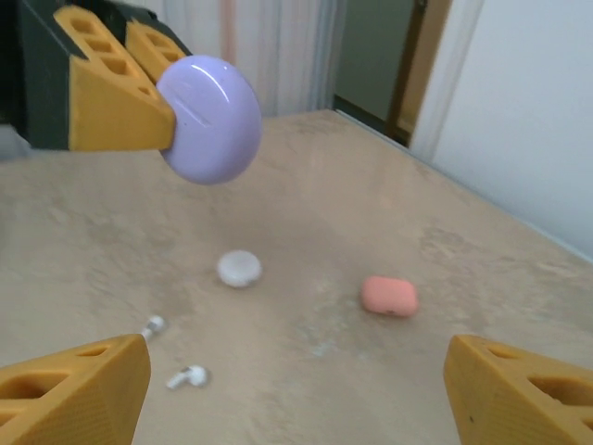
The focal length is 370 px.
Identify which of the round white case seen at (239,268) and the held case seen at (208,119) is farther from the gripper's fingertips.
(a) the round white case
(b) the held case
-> (a)
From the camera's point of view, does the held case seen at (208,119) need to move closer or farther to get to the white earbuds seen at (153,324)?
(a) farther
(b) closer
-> (a)
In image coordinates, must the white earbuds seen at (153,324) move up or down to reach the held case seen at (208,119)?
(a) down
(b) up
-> (b)
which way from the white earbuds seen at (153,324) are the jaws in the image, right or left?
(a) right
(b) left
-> (a)
